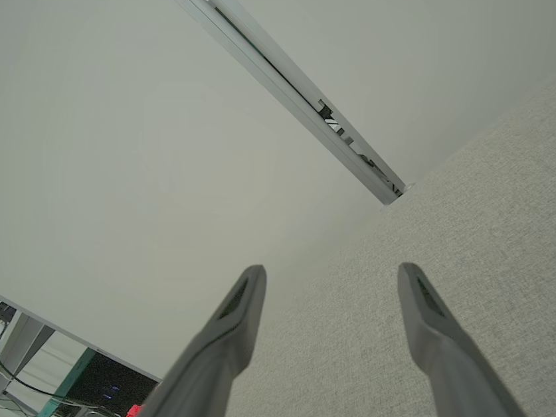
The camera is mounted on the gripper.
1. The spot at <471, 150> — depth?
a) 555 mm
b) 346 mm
b) 346 mm
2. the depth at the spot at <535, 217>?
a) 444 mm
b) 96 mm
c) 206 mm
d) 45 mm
c) 206 mm
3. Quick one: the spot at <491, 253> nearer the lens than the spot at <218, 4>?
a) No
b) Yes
b) Yes
